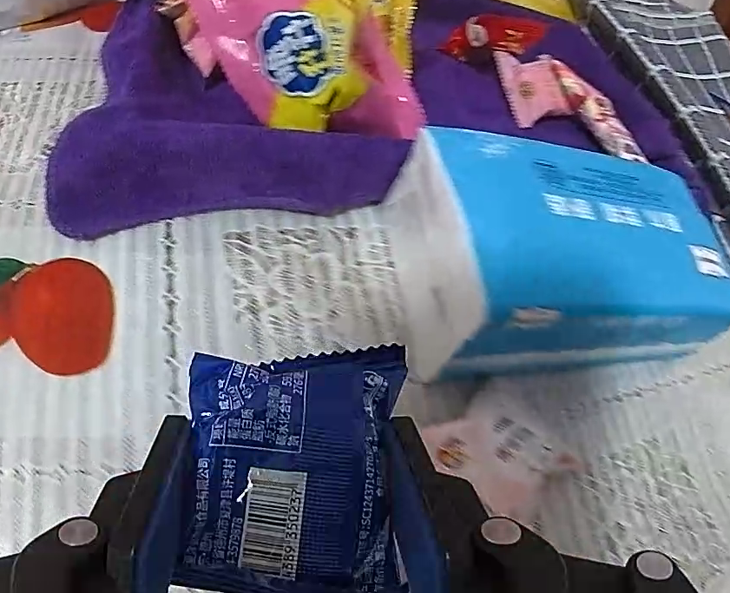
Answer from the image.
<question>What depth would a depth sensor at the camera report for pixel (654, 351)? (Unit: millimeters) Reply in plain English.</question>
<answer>Approximately 222mm.</answer>
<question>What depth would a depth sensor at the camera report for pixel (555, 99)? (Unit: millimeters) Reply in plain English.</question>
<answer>Approximately 323mm.</answer>
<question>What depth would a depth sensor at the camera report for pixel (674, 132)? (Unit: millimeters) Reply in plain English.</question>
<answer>Approximately 343mm.</answer>
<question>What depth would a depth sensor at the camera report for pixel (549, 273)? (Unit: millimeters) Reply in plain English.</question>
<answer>Approximately 171mm.</answer>
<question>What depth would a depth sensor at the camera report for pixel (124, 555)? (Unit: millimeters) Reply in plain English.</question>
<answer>Approximately 65mm.</answer>
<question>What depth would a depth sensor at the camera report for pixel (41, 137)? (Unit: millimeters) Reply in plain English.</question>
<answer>Approximately 220mm.</answer>
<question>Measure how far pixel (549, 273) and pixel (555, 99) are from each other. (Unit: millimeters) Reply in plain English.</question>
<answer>206mm</answer>
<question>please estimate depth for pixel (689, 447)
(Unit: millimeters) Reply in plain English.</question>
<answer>220mm from the camera.</answer>
